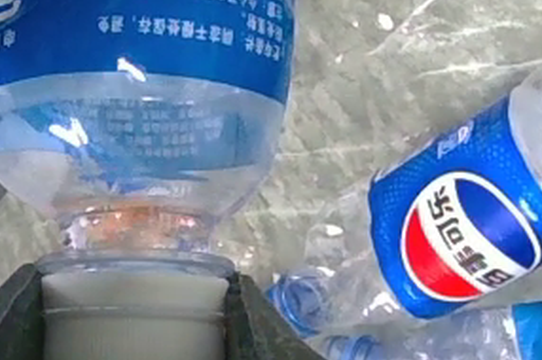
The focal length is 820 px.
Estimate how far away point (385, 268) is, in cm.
31.9
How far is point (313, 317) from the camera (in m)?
0.401
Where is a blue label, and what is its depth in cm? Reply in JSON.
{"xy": [470, 224], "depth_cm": 28.7}
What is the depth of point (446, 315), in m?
0.329
